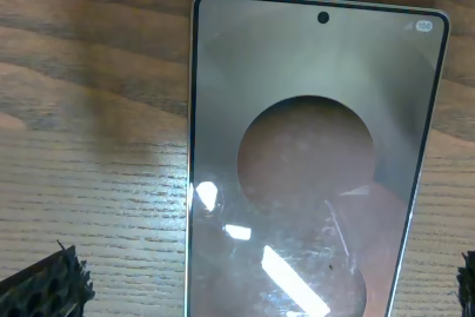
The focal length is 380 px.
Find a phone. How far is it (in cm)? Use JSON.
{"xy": [315, 70], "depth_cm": 12.3}
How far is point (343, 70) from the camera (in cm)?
12.4
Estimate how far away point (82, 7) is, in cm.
11.6
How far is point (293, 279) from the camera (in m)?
0.148
